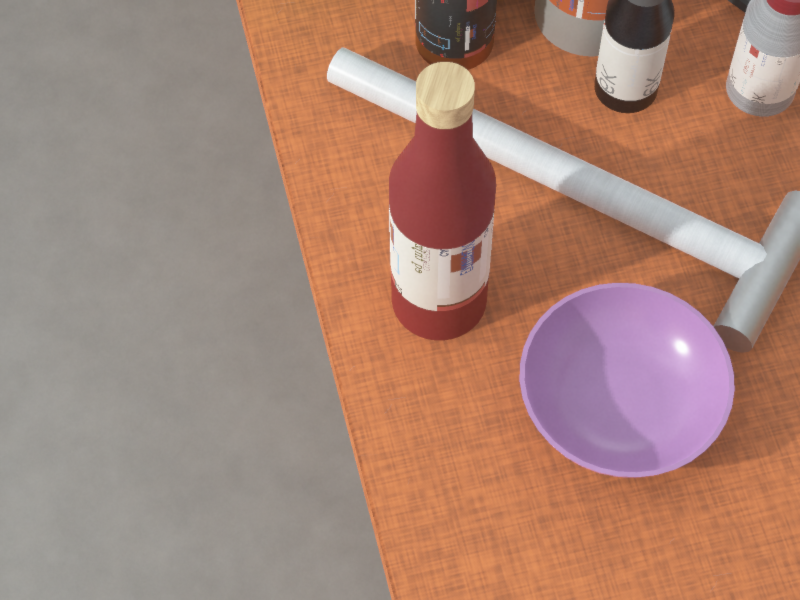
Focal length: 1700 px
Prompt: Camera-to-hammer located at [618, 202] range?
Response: It's 42.3 inches away.

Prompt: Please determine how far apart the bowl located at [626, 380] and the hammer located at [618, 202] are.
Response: approx 4.6 inches

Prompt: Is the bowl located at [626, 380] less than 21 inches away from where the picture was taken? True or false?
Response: False

